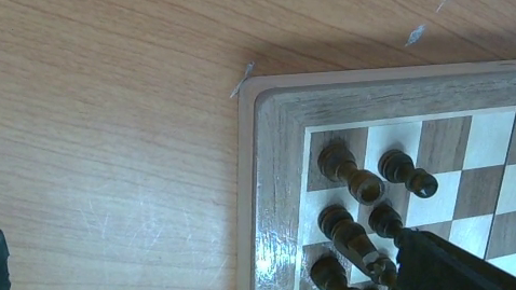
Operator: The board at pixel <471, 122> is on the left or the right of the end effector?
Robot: right
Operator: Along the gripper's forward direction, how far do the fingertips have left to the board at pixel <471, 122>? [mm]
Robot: 118
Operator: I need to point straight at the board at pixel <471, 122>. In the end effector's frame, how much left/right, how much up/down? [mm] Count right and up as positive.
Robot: [136, -26]
